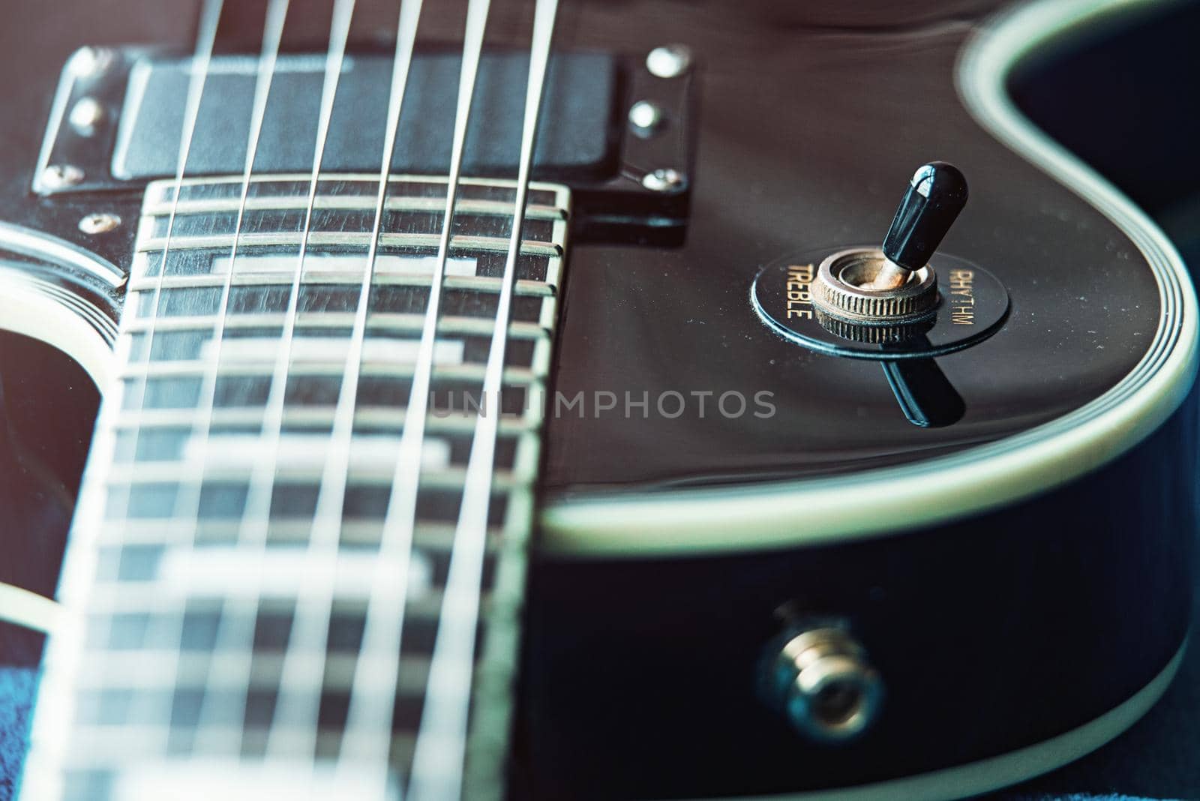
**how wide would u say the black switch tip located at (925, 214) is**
0.007 meters

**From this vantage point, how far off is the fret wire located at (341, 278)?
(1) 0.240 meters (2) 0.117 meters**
(1) 0.240 meters

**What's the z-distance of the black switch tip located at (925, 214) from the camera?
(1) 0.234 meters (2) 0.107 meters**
(1) 0.234 meters

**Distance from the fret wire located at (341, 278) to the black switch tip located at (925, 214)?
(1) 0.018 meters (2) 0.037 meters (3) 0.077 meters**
(3) 0.077 meters

